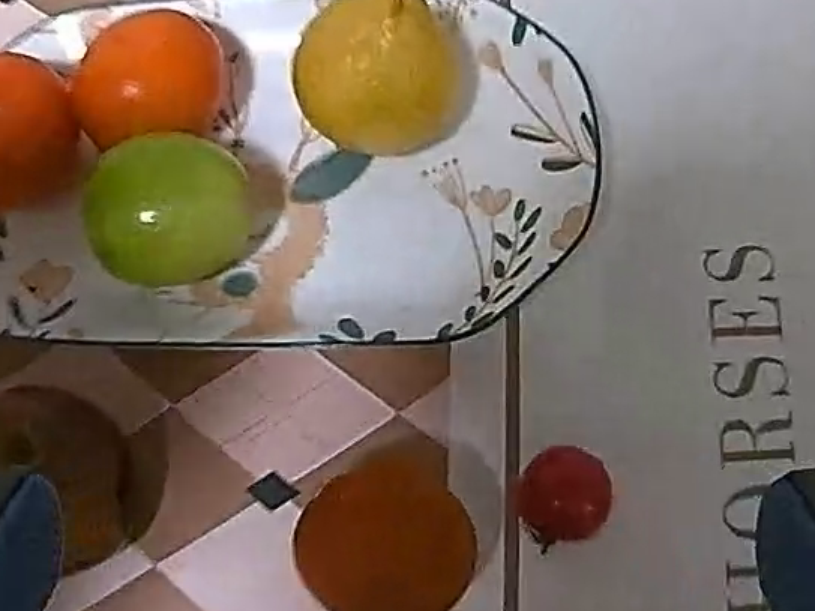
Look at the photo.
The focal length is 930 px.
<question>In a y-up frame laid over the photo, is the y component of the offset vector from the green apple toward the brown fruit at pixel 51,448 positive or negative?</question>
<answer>Negative</answer>
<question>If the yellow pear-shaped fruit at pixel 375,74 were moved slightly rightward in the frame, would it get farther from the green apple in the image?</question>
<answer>Yes</answer>
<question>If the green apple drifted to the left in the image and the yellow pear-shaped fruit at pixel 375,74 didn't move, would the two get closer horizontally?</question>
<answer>No</answer>
